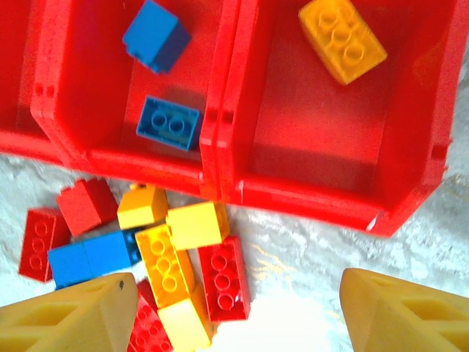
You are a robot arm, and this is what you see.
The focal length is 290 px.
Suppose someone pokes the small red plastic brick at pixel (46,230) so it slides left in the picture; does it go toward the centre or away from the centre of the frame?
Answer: Away from the centre
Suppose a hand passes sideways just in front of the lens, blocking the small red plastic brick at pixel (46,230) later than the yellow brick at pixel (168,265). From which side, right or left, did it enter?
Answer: Right
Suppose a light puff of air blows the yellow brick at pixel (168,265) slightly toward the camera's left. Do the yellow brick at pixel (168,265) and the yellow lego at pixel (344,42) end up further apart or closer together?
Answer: Further apart
